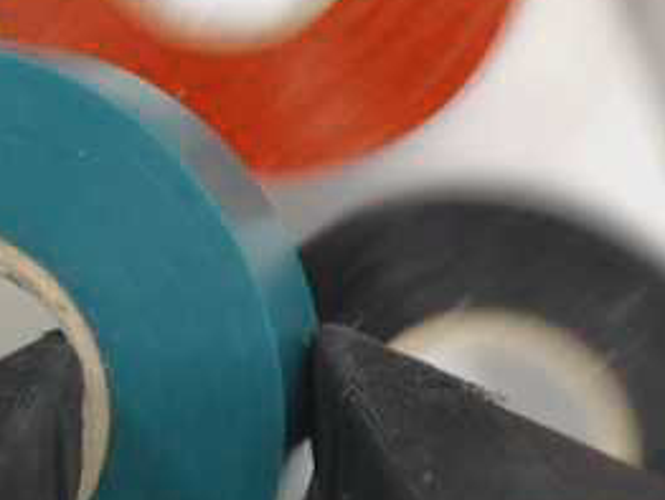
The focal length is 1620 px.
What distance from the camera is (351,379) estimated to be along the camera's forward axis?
140mm

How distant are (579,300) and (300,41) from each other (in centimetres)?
4.7

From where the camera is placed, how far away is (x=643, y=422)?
0.658ft

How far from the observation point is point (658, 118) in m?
0.215

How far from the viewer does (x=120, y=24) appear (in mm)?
206

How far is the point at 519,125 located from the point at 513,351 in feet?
0.106

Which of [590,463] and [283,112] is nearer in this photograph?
[590,463]

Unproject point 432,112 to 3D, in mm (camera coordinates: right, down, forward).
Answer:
(12, -17, 202)

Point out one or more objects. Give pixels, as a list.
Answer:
- teal tape [206,303]

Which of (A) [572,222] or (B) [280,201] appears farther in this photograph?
(B) [280,201]

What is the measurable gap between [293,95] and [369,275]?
2.4 centimetres

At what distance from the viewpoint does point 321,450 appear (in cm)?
15.5

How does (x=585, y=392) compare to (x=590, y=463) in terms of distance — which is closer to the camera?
(x=590, y=463)

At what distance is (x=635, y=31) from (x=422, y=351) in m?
0.050

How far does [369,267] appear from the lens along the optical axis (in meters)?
0.204

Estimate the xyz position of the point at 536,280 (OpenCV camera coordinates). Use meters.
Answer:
(0.025, 0.004, 0.201)

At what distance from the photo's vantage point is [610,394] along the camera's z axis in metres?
0.201

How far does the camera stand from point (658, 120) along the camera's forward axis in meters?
0.215
